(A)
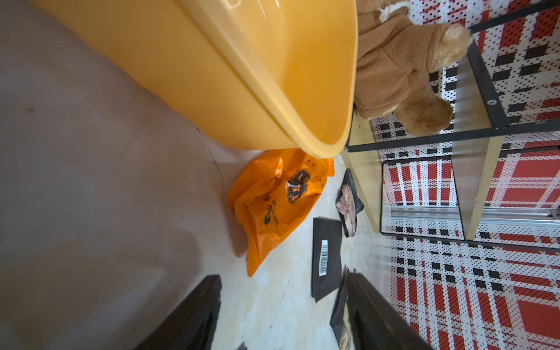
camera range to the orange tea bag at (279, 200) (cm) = 14.0
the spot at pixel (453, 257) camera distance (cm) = 64.1
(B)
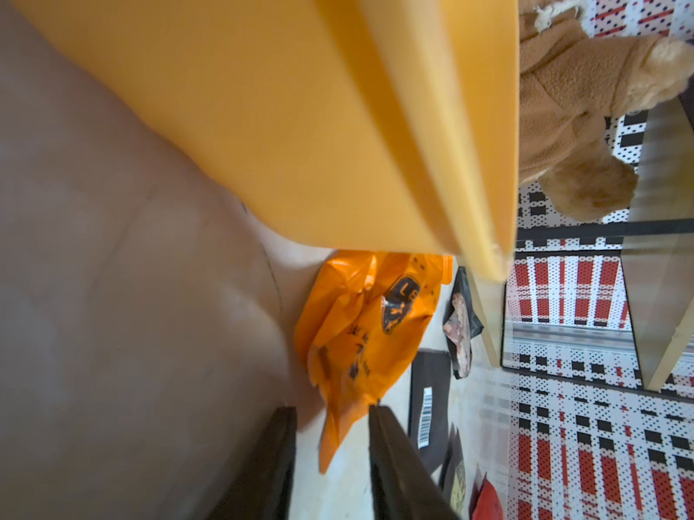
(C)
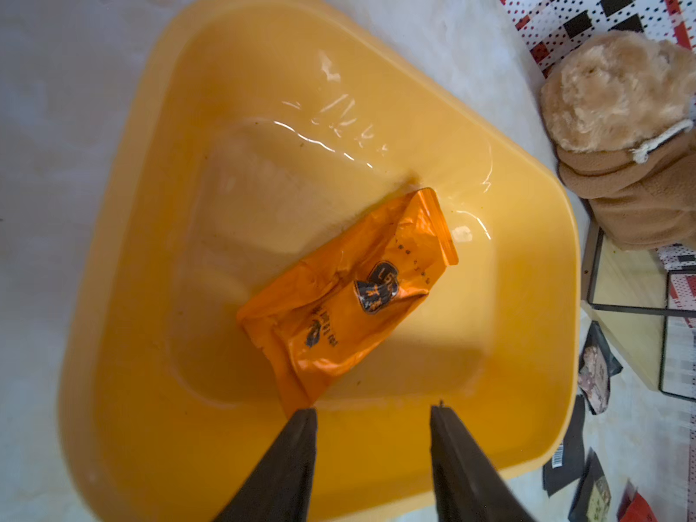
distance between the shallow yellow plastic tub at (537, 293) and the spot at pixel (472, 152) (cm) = 11.3
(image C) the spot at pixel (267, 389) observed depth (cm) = 14.9
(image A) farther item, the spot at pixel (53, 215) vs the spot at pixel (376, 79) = spot at pixel (376, 79)
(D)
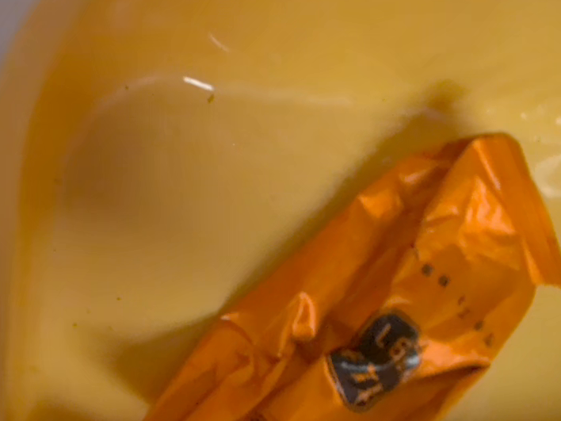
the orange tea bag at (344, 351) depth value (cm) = 14.2
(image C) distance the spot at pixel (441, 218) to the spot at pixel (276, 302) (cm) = 11.0
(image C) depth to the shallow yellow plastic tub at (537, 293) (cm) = 20.8
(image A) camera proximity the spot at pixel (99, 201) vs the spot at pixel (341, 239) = spot at pixel (99, 201)
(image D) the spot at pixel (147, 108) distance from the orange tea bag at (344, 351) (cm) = 7.7
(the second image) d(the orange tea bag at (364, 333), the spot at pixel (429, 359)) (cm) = 12.0
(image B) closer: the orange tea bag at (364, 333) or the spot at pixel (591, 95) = orange tea bag at (364, 333)
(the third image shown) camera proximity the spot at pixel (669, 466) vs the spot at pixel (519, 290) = spot at pixel (519, 290)
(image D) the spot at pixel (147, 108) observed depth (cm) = 13.8
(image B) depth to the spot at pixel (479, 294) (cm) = 33.3
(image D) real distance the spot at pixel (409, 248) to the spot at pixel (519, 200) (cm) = 3.6
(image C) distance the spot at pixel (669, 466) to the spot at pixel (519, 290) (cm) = 58.1
